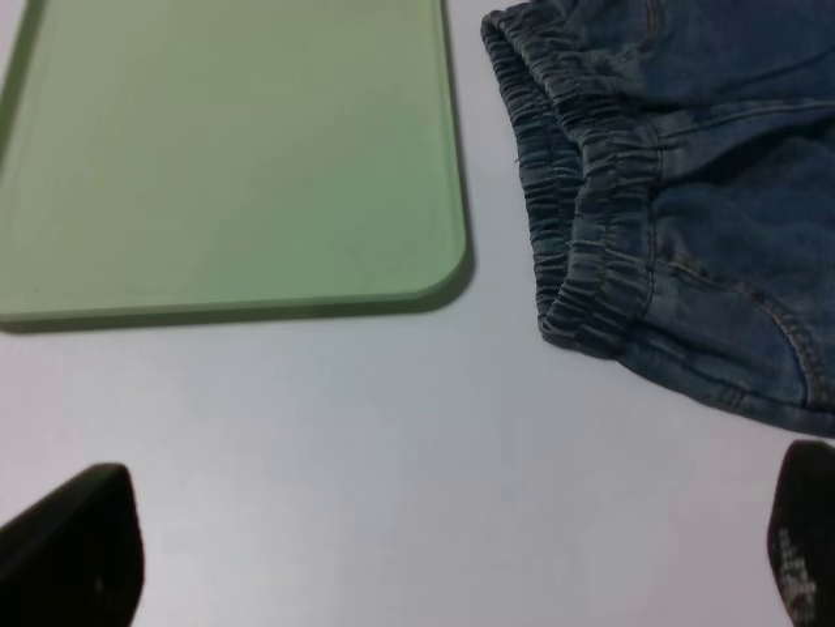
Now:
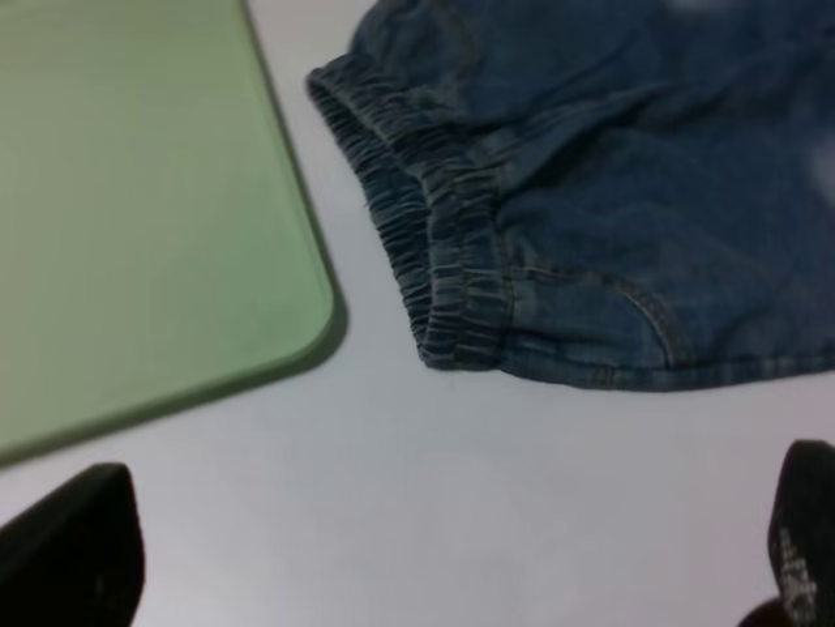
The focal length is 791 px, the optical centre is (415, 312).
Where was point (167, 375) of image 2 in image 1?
[285, 285]
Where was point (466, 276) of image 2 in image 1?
[607, 256]
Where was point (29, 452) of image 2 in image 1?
[139, 326]
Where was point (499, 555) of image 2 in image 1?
[580, 550]
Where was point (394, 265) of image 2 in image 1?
[533, 229]
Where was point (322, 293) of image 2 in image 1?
[454, 240]
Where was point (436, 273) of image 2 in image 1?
[575, 247]
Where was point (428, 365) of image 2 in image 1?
[545, 338]
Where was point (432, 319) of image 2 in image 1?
[562, 292]
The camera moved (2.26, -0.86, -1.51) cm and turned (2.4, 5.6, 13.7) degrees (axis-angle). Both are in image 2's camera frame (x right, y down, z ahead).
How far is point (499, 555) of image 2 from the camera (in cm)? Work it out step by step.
Same point in image 1: (580, 550)
Lens distortion: small
Corrected for the turn = (580, 550) rotated by (-2.4, -5.6, -13.7) degrees = (558, 545)
Disparity in x = 558 - 499 = 59 px
Pixels from centre = 558 - 415 = 143 px
Depth = (focal length × move right - pixels from centre × move ahead) / disparity = (791 × 2.26 - 143 × (-1.51)) / 59 = (1787.66 - (-215.93)) / 59 = 2003.59 / 59 = 34.0 cm
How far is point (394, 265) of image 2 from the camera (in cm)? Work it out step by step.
Same point in image 1: (533, 229)
Lens distortion: small
Corrected for the turn = (533, 229) rotated by (-2.4, -5.6, -13.7) degrees = (437, 247)
Disparity in x = 437 - 394 = 43 px
Pixels from centre = 437 - 415 = 22 px
Depth = (focal length × move right - pixels from centre × move ahead) / disparity = (791 × 2.26 - 22 × (-1.51)) / 43 = (1787.66 - (-33.22)) / 43 = 1820.88 / 43 = 42.3 cm
